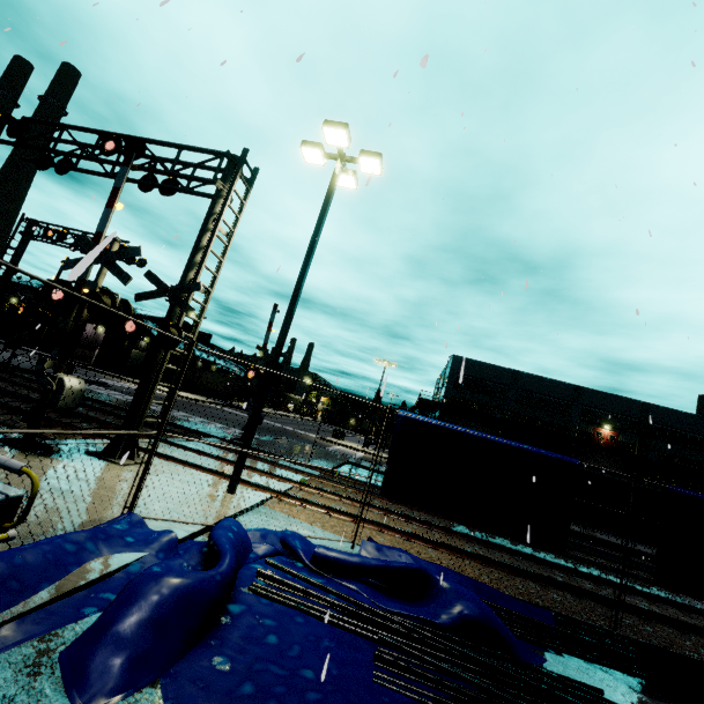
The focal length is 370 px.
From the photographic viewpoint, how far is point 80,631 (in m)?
3.66

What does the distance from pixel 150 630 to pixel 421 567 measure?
14.0 ft

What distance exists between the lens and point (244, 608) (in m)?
4.65

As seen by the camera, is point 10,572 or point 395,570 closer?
point 10,572

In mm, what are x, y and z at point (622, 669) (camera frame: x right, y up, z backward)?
(4137, -4850, -5572)

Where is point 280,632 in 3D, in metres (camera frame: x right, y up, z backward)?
(-0.84, -3.31, -4.39)

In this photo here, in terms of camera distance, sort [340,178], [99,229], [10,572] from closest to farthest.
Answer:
[10,572] < [99,229] < [340,178]

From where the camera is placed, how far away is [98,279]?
8996 mm

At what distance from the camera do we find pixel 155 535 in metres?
5.63

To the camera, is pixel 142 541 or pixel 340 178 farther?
pixel 340 178

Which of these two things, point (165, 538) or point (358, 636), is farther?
point (165, 538)

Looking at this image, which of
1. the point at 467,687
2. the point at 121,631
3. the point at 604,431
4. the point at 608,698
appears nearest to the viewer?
the point at 121,631

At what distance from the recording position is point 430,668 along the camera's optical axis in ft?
14.8

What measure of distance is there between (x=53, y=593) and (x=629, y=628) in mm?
10408

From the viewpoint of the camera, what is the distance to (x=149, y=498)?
24.0 feet

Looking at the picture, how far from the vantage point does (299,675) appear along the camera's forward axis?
3.77 m

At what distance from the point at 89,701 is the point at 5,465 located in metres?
2.22

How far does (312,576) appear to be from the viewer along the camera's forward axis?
5.83 meters

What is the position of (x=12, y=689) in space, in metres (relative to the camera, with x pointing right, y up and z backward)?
(-2.60, -2.59, -2.90)

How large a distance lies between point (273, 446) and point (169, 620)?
17168 mm

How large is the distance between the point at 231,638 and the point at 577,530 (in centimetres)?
2496

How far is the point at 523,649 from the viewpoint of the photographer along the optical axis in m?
5.25

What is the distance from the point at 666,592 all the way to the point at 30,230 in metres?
35.6
